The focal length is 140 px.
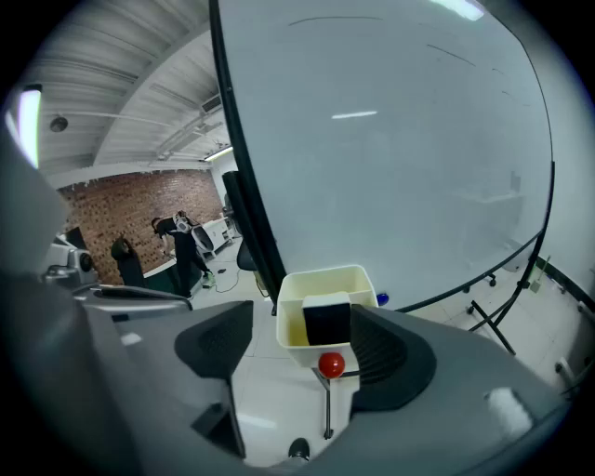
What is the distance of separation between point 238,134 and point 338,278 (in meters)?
0.240

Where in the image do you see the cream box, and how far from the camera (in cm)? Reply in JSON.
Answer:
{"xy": [292, 288], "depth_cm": 21.0}

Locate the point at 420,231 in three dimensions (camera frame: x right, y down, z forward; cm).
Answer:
(17.9, -0.6, 16.8)

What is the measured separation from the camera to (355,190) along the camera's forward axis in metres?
0.161

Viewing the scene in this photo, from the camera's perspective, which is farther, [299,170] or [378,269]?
[378,269]

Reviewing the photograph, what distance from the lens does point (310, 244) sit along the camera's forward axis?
0.642 ft

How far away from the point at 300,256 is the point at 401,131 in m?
0.212

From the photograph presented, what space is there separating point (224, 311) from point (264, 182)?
151mm

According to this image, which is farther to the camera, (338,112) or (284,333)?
(284,333)

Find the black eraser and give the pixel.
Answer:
[326,320]

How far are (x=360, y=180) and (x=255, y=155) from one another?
132 mm

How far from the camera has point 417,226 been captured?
0.166 metres

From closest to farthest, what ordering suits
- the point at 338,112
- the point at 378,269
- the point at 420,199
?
the point at 338,112 < the point at 420,199 < the point at 378,269

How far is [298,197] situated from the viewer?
0.566ft

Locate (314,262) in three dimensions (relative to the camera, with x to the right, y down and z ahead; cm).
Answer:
(2.4, 4.0, 20.6)

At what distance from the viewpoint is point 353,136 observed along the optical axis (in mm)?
136

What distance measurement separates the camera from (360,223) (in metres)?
0.176

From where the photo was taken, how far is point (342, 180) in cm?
15.8

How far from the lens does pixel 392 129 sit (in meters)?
0.124
